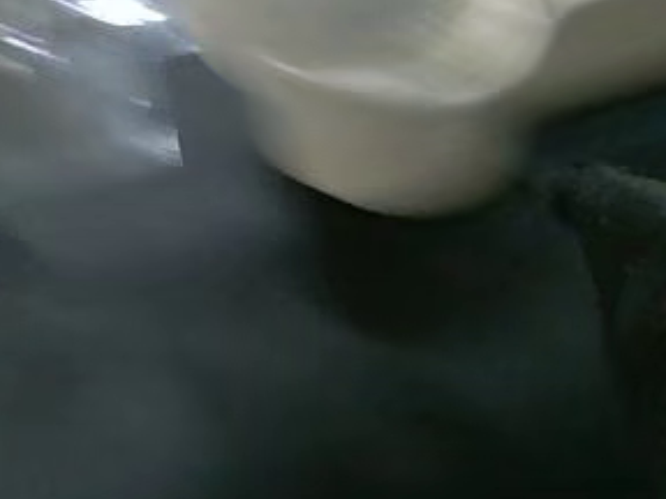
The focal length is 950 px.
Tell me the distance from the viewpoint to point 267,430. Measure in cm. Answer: 19 cm.
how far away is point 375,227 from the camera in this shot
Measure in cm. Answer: 22 cm.
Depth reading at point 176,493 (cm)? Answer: 19 cm.
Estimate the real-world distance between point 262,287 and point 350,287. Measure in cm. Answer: 2 cm.
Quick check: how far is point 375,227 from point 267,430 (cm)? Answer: 5 cm.
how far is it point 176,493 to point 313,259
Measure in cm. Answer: 6 cm.
